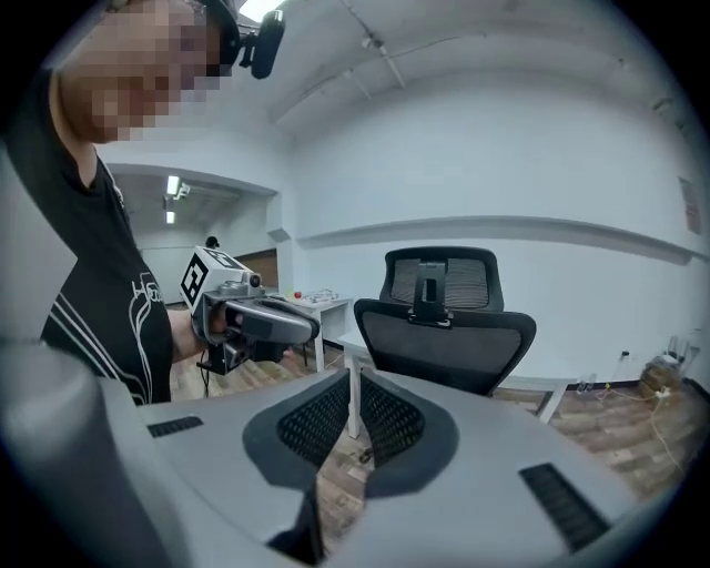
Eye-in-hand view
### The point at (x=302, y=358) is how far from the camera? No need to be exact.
It's about 73 inches away.

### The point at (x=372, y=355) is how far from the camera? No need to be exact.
It's about 23 inches away.

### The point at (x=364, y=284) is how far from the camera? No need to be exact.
It's about 71 inches away.

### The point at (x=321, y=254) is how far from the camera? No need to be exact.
It's about 81 inches away.

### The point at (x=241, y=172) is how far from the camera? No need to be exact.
It's about 58 inches away.

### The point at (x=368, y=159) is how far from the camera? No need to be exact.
It's about 56 inches away.

